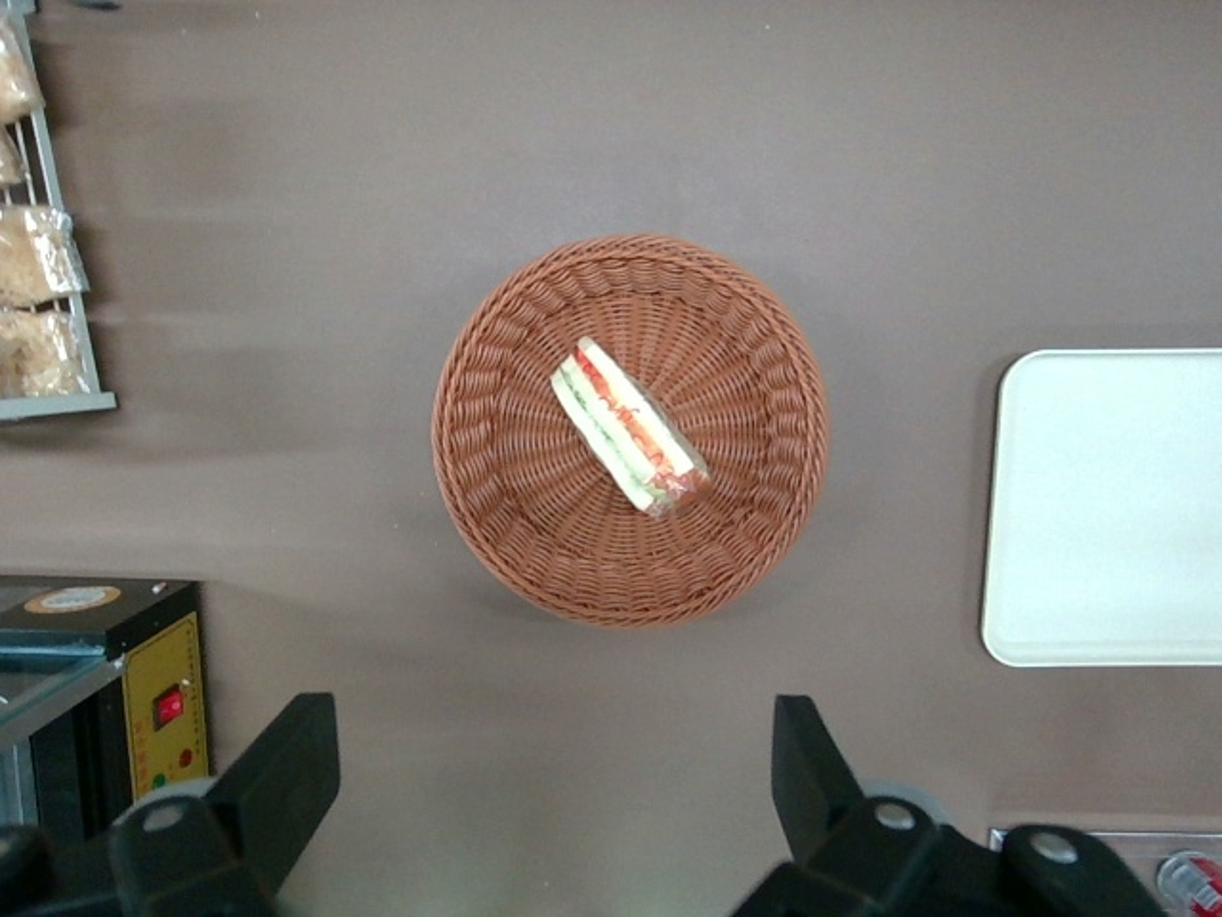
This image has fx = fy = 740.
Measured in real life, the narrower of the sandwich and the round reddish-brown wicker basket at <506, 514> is the sandwich.
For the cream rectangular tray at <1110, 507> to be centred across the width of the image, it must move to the left.
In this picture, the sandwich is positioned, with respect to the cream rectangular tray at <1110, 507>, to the left.
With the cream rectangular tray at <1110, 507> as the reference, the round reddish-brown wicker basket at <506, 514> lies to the left in the picture.
